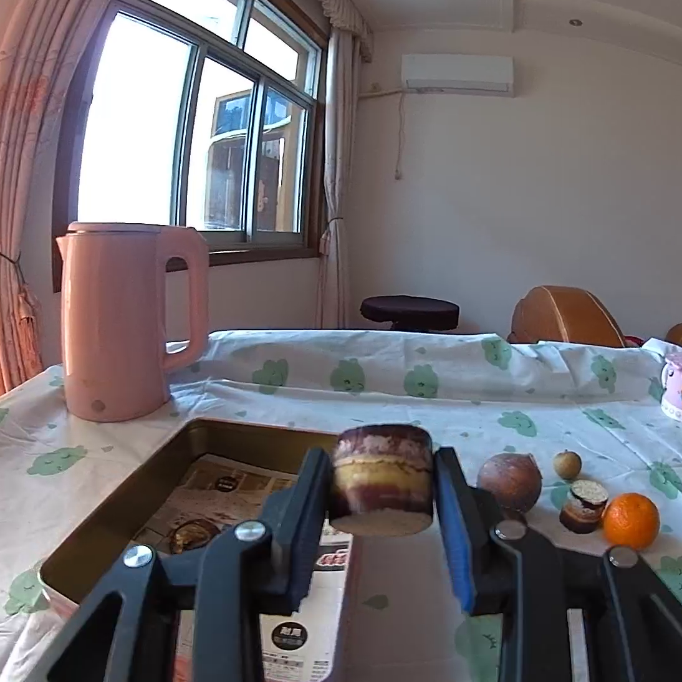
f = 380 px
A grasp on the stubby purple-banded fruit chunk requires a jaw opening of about 28 millimetres.
